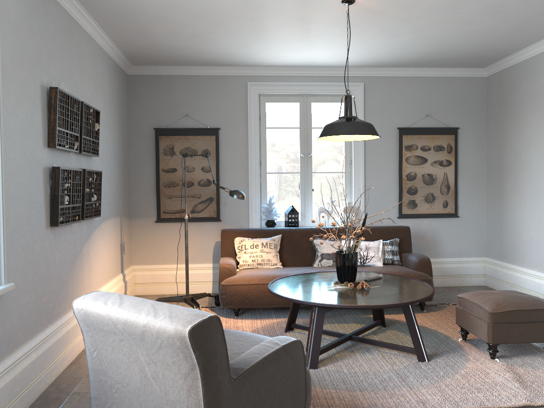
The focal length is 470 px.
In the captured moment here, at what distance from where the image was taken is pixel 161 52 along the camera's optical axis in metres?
5.06

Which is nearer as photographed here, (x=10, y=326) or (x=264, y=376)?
(x=264, y=376)

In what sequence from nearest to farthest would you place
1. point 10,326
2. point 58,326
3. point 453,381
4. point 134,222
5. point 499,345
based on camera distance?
1. point 10,326
2. point 453,381
3. point 58,326
4. point 499,345
5. point 134,222

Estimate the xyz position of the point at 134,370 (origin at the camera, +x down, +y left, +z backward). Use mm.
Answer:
(716, 581, -1994)

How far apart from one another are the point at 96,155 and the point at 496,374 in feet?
11.7

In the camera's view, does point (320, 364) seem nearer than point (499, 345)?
Yes

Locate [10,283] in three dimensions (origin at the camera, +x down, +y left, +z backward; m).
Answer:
(0.45, 1.42, -2.56)

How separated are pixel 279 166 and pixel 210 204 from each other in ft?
3.21

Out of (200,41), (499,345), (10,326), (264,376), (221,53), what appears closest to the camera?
(264,376)

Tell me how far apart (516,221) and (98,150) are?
4.56 m

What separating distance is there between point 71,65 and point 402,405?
3.40 meters

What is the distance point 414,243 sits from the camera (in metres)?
5.96

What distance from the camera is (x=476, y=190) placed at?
6.00 meters

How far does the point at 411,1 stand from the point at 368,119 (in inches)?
87.6

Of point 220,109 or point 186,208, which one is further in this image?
point 220,109

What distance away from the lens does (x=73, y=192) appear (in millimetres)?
3520

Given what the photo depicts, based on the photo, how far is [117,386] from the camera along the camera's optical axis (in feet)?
6.86

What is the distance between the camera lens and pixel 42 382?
2.98m

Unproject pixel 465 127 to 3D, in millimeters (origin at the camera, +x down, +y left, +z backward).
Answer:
(-927, -2454, -5969)

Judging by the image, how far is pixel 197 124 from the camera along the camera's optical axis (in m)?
5.72

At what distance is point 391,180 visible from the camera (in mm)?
5915

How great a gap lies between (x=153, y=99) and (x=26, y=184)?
2.99 metres

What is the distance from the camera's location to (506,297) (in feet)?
11.5
